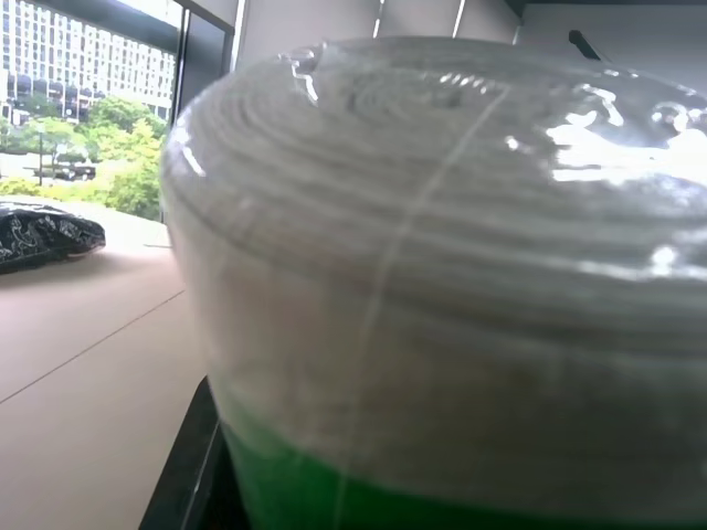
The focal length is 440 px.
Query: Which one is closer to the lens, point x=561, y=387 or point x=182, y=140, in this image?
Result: point x=561, y=387
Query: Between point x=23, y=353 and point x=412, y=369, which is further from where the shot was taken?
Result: point x=23, y=353
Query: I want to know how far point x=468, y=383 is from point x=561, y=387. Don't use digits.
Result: two centimetres
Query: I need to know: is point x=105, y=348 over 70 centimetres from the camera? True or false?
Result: false
